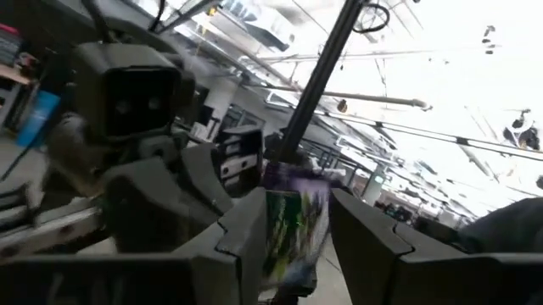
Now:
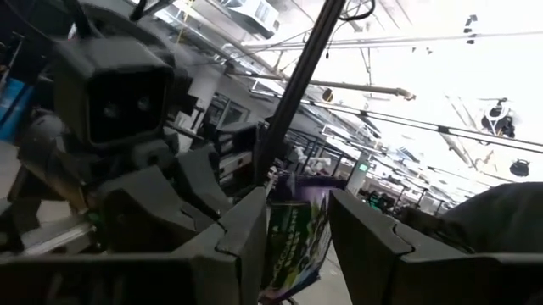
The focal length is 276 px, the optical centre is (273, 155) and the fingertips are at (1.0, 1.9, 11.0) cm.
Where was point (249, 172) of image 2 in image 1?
[254, 175]
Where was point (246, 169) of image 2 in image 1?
[251, 171]
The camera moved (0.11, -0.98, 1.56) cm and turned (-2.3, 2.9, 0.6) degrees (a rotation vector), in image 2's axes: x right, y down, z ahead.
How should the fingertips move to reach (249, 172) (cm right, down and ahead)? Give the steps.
Same point in image 1: (254, 175)
Lens distortion: small
With the camera's turn undone = (254, 175) rotated by (2.3, -2.9, -0.6) degrees = (240, 164)
Parallax in x = 240 − 249 = -9 px, too small to triangulate
Depth ≈ 22.6 cm
Right of the camera = (x − centre x) × depth ÷ focal length = (249 − 273) × 22.6 ÷ 276 = -2.0 cm
Down from the camera = (y − centre y) × depth ÷ focal length = (172 − 155) × 22.6 ÷ 276 = 1.4 cm
From the fingertips = (right, down, depth) − fingertips = (-2.0, 1.4, 22.6) − (1.0, 1.9, 11.0) = (-3.0, -0.5, 11.6) cm
Would the fingertips close on that exact spot? no
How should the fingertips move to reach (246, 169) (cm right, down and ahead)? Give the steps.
Same point in image 1: (251, 171)
Lens distortion: small
With the camera's turn undone = (251, 171) rotated by (2.3, -2.9, -0.6) degrees = (237, 160)
Parallax in x = 237 − 246 = -9 px, too small to triangulate
Depth ≈ 22.2 cm
Right of the camera = (x − centre x) × depth ÷ focal length = (246 − 273) × 22.2 ÷ 276 = -2.2 cm
Down from the camera = (y − centre y) × depth ÷ focal length = (169 − 155) × 22.2 ÷ 276 = 1.1 cm
From the fingertips = (right, down, depth) − fingertips = (-2.2, 1.1, 22.2) − (1.0, 1.9, 11.0) = (-3.2, -0.8, 11.2) cm
Would the fingertips close on that exact spot? no
